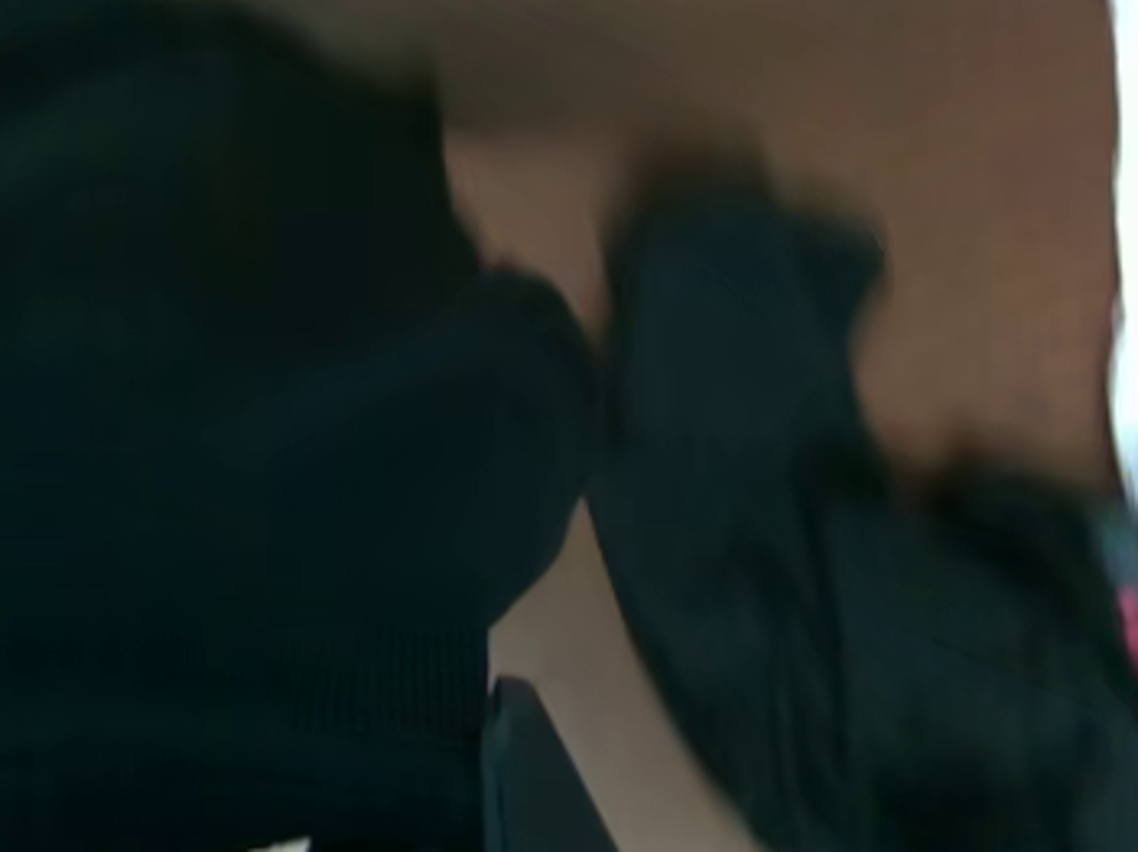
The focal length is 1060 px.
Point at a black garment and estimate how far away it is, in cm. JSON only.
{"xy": [879, 635], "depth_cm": 37.8}
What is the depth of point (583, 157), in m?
0.463
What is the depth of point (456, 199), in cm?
46.3
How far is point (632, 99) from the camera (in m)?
0.465
